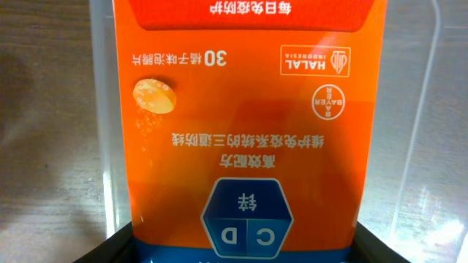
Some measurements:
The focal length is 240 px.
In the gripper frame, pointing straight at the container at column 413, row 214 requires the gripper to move down.
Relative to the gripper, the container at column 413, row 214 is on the right.
